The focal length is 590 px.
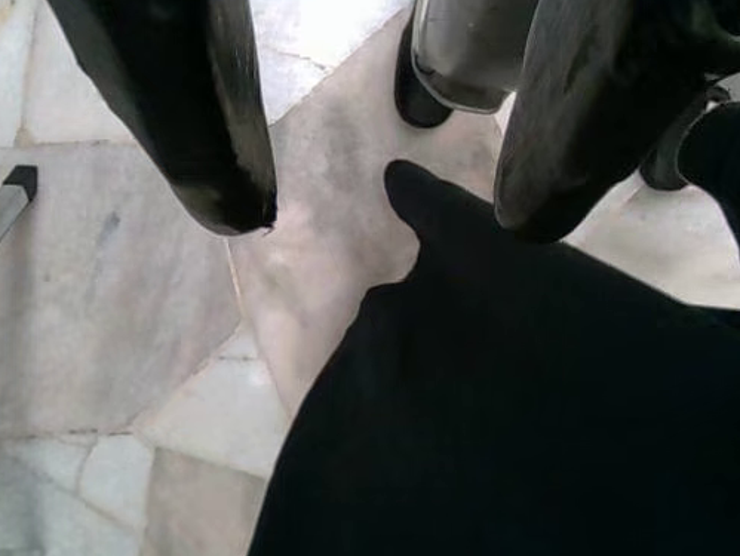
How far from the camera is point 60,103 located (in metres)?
0.604

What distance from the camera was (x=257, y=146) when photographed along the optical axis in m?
0.088

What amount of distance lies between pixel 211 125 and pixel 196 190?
1.3 centimetres

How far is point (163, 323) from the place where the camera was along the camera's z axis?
2.147ft

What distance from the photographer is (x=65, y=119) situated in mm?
607

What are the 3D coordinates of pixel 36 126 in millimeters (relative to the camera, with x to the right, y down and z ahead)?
(-345, -156, 607)

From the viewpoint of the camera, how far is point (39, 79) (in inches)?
23.59

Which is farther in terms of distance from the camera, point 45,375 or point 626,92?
point 45,375

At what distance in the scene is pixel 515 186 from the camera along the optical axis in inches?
3.69

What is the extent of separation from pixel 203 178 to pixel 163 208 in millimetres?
595

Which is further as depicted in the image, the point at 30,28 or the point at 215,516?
the point at 215,516

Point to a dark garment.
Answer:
(565, 451)

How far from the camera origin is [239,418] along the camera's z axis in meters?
0.677

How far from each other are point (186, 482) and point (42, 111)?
43.6cm

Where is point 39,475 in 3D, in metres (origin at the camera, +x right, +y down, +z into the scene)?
(-0.381, 0.227, 0.683)

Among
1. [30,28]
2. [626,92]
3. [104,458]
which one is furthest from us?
[104,458]

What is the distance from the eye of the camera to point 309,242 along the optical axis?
0.642m

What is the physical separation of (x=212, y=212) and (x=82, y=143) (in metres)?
0.611
